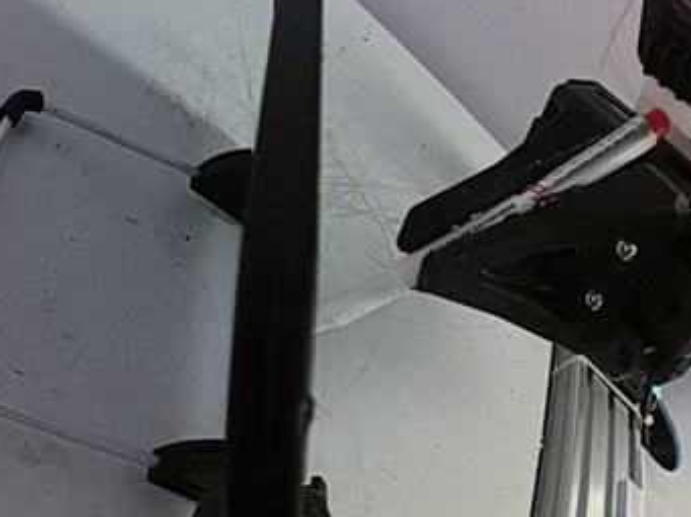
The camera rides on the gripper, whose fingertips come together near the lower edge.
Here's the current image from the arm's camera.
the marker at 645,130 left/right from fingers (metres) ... right by 0.116
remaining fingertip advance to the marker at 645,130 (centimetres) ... 11.6
